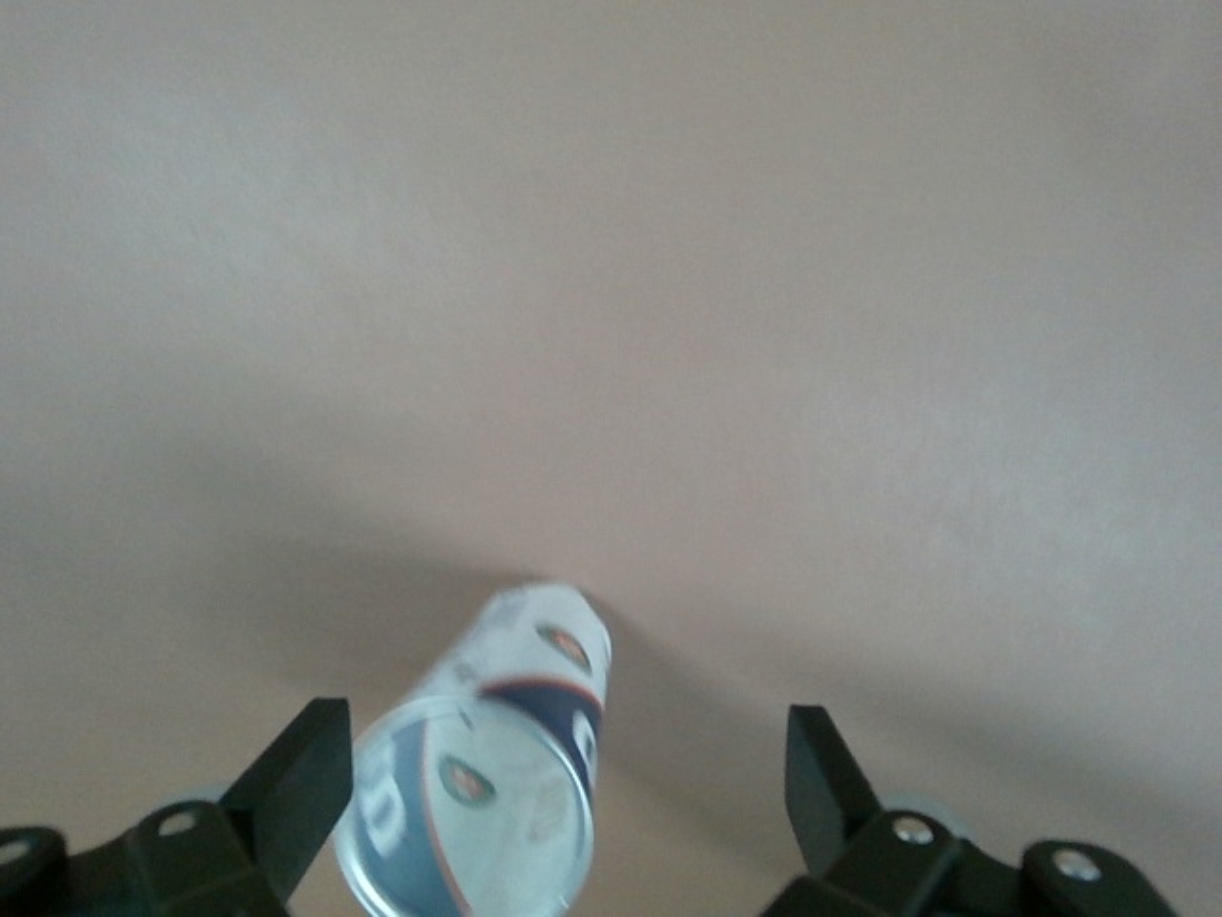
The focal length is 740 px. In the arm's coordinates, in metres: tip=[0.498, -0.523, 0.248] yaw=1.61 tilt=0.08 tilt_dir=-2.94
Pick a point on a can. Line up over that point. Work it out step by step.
Can: pixel (468, 820)
Where the gripper would land: (606, 573)
Error right in the image ≈ -0.039 m
Error up in the image ≈ -0.051 m
Image right, in the arm's axes = (cos(yaw), sin(yaw)) = (cos(1.61), sin(1.61)) = (-0.039, 0.999)
Image up, in the arm's axes = (-sin(yaw), cos(yaw)) = (-0.999, -0.039)
Move = error right * image right + error up * image up = -0.039 * (-0.039, 0.999) + (-0.051) * (-0.999, -0.039) = (0.052, -0.037) m
Goal = tip + move = (0.498, -0.523) + (0.052, -0.037) = (0.550, -0.560) m
Distance to move = sqrt(0.052^2 + (-0.037)^2) = 0.064 m
Lined up to begin with (within 0.02 m)? 0.064 >= 0.02, so no
